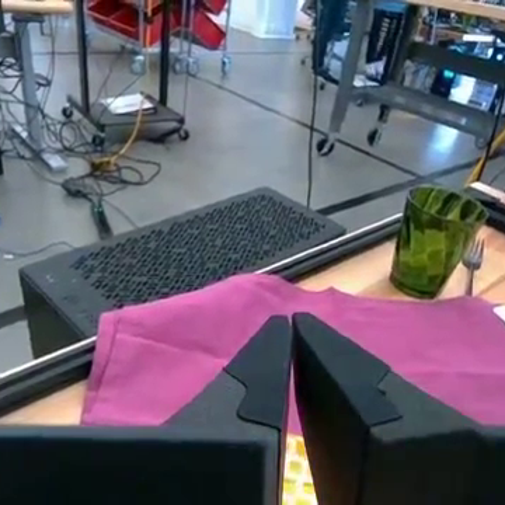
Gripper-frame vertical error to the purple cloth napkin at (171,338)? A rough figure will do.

Down 0.16 m

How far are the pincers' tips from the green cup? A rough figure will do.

~0.45 m

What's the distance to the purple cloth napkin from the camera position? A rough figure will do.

~0.42 m

